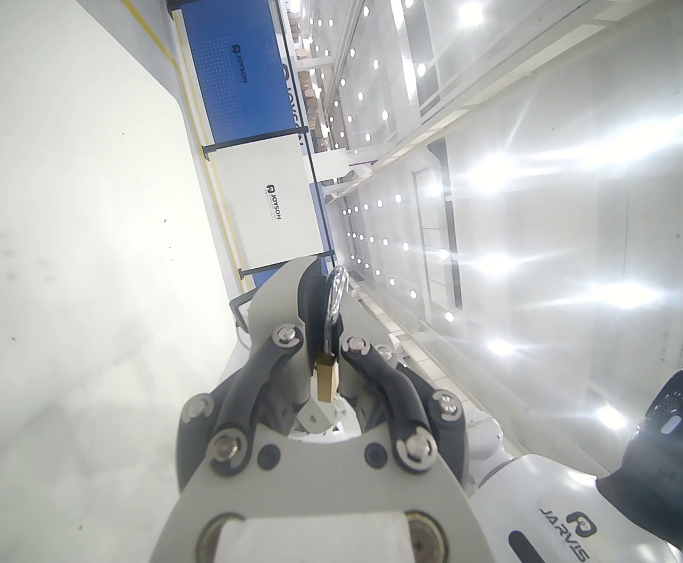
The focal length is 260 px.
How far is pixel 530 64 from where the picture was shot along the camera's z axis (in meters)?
2.99

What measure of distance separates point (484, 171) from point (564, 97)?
1364mm

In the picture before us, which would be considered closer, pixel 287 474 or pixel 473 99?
pixel 287 474

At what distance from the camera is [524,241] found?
3.81 metres

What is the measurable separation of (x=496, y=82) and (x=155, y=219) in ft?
15.47

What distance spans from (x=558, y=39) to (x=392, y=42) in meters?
3.05

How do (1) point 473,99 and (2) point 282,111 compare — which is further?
(1) point 473,99

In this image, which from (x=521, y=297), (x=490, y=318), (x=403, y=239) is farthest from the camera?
(x=403, y=239)

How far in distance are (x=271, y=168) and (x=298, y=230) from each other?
70.0 centimetres

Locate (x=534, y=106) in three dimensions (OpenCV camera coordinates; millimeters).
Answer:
(2770, -2384, 3243)

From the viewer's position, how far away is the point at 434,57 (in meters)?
4.02

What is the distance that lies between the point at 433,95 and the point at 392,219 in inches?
113.24

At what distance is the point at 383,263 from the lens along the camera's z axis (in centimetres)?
741.9

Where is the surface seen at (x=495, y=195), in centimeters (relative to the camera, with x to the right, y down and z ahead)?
(265.4, -138.6, 403.1)

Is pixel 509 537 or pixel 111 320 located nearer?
pixel 111 320

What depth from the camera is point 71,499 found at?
170 millimetres

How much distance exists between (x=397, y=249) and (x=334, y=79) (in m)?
4.70

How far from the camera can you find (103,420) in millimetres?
221

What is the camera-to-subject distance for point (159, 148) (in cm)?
43.3

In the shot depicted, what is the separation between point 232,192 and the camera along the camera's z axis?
8.981 ft

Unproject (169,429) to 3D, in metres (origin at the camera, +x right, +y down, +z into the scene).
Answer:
(-0.212, 0.194, 0.321)

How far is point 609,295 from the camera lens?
10.000ft

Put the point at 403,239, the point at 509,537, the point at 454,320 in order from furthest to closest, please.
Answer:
the point at 403,239, the point at 454,320, the point at 509,537
